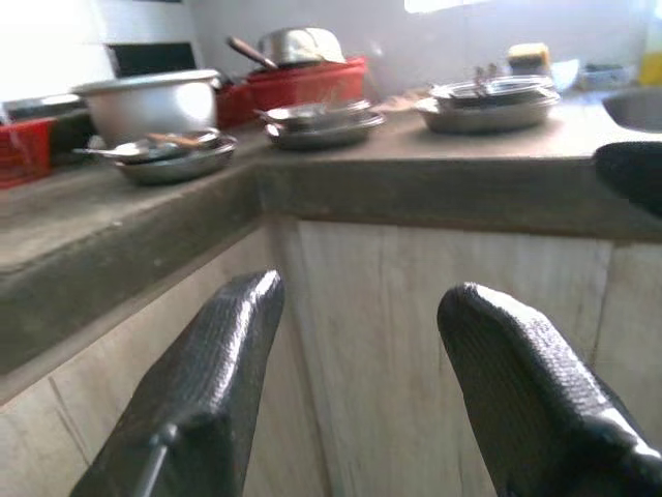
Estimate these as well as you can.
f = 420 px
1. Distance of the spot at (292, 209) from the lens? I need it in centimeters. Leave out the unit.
56.9
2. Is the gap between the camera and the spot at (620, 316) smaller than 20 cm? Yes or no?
no
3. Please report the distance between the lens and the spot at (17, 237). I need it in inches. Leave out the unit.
14.9
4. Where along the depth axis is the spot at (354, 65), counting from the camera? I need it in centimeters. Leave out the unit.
84.0
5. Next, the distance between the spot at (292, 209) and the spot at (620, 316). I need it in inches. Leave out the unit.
16.1
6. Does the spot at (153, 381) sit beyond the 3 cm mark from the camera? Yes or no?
yes
